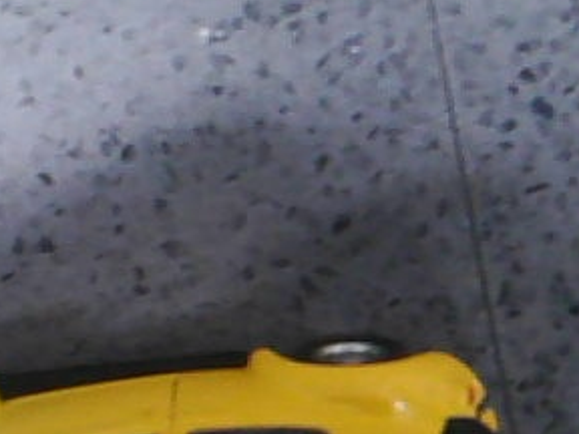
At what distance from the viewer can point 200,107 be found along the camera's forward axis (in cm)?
14.9

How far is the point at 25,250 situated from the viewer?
0.149 metres

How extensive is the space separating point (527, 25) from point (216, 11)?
0.153 ft

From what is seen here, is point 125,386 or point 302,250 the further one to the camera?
point 302,250

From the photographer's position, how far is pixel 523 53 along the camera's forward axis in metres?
0.153

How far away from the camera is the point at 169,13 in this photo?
147 millimetres

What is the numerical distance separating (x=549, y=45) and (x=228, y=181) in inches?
2.06

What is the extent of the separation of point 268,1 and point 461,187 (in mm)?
41

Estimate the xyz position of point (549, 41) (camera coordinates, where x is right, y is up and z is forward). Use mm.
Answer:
(39, 26, 153)

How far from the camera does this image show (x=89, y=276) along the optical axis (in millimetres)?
151

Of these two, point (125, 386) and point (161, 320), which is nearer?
point (125, 386)

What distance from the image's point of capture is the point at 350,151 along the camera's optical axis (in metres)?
0.152

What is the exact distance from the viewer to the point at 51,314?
151 mm

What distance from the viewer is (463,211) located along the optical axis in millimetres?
155

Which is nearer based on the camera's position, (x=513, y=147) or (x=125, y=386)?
(x=125, y=386)

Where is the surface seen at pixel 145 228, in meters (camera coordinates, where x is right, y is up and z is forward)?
(-0.022, -0.002, 0.151)

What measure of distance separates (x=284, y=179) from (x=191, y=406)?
0.043 meters

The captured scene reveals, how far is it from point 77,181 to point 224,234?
0.024m

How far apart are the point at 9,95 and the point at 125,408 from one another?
5.3cm

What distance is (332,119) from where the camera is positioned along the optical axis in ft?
0.497

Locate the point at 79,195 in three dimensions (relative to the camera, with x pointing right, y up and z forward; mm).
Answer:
(-32, 3, 149)
